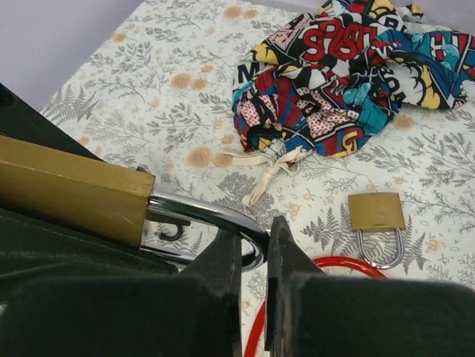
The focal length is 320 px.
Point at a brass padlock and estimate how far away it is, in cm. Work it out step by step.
Pixel: (377, 216)
Edges: (373, 193), (385, 268)
Span in pixels = √((385 - 373)² + (268 - 193)²) = 76 px
Actual span ≈ 9.6 cm
Depth = focal length × actual span / span in pixels = 320 × 9.6 / 76 = 40.4 cm
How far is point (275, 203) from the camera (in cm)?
46.3
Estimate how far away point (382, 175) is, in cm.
45.5
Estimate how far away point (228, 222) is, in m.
0.117
